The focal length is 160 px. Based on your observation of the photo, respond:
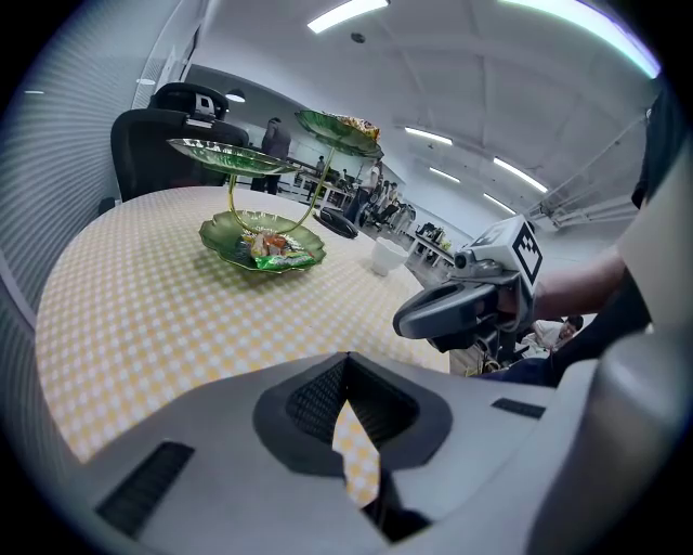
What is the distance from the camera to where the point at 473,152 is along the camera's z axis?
3.155 metres

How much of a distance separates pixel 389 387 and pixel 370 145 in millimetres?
290

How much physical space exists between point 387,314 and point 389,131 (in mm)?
5964

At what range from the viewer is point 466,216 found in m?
4.652

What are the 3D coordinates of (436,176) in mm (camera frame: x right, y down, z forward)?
(3288, -3523, 4924)

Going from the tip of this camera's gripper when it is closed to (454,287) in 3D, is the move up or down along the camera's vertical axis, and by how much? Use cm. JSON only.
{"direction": "up", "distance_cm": 3.6}

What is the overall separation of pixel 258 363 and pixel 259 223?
1.077 feet

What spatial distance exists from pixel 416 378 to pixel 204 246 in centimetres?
38.4

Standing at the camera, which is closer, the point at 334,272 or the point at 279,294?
the point at 279,294

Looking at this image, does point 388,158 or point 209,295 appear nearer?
point 209,295

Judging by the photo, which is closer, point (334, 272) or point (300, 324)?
point (300, 324)

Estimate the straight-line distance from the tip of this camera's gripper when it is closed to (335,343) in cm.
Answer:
13.0

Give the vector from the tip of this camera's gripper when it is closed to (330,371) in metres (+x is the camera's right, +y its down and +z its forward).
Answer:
(-0.017, 0.003, -0.024)

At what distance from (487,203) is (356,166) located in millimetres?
4534

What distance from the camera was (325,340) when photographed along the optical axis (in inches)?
8.82

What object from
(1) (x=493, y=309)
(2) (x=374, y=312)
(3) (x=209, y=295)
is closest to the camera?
(1) (x=493, y=309)

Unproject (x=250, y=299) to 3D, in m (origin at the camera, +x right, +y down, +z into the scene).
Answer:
(-0.143, 0.039, 0.224)

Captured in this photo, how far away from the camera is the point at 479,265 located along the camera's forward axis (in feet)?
0.518

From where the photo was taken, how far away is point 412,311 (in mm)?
155

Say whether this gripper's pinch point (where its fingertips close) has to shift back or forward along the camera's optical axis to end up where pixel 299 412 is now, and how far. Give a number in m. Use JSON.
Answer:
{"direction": "back", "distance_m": 0.052}

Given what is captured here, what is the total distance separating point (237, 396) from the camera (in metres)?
0.051

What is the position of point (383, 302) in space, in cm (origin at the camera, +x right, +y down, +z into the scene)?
(8.8, 6.7, 36.6)

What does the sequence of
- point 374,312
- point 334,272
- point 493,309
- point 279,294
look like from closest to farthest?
point 493,309 → point 279,294 → point 374,312 → point 334,272

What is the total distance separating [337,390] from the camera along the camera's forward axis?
3.60 inches

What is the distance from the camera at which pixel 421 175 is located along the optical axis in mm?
5215

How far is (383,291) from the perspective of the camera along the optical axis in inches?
16.26

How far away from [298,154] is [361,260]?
4.743 meters
